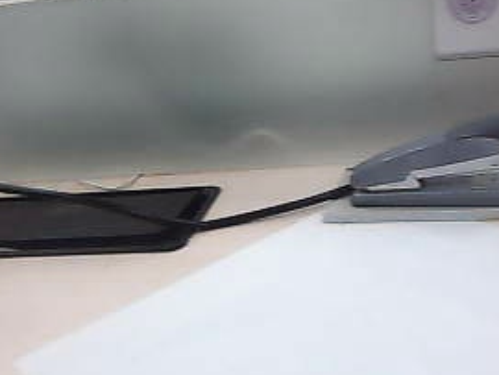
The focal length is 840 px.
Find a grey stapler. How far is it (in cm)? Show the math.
Position in the image: (457, 167)
Opposite edges: (449, 132), (449, 205)
Size in pixels = 205 − 132 = 73 px
Actual size ≈ 5.2 cm
Distance = focal length × actual size ÷ size in pixels = 840 × 5.2 ÷ 73 = 59.8 cm
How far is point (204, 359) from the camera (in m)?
0.472
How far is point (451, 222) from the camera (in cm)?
57.6
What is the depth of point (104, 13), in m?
0.710
